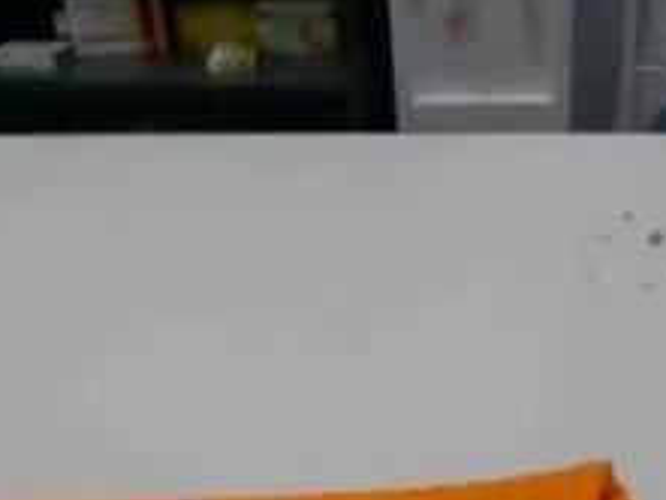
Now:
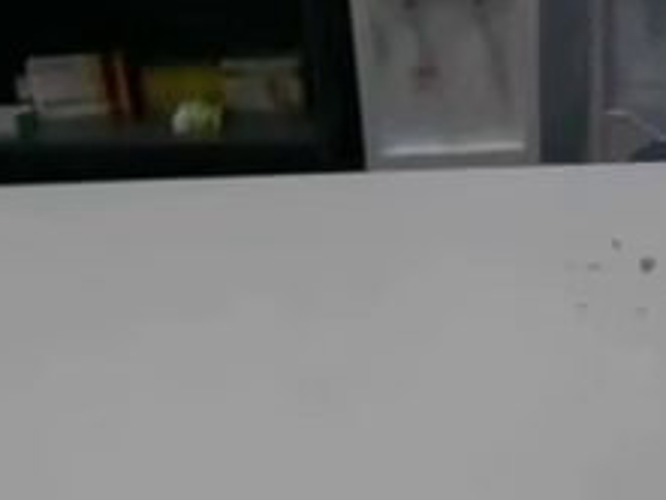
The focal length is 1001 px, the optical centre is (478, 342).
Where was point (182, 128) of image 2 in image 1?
[217, 68]
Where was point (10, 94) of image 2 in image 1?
[49, 30]
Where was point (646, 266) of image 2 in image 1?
[657, 239]
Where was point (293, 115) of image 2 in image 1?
[326, 59]
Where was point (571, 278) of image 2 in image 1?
[586, 251]
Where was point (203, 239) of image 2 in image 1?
[236, 198]
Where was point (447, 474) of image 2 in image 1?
[458, 438]
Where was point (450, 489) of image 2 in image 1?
[460, 452]
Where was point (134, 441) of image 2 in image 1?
[168, 394]
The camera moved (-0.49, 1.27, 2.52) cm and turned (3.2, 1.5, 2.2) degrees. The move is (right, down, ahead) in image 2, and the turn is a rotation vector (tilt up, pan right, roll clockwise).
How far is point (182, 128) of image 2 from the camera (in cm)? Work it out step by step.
Same point in image 1: (217, 68)
Lens distortion: small
With the camera's turn undone = (217, 68) rotated by (-3.2, -1.5, -2.2) degrees = (183, 136)
Shift in y = 136 - 128 = 8 px, too small to triangulate
Depth ≈ 176.5 cm
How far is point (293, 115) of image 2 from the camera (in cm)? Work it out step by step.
Same point in image 1: (326, 59)
Lens distortion: small
With the camera's turn undone = (326, 59) rotated by (-3.2, -1.5, -2.2) degrees = (292, 124)
Shift in y = 124 - 115 = 9 px, too small to triangulate
Depth ≈ 184.1 cm
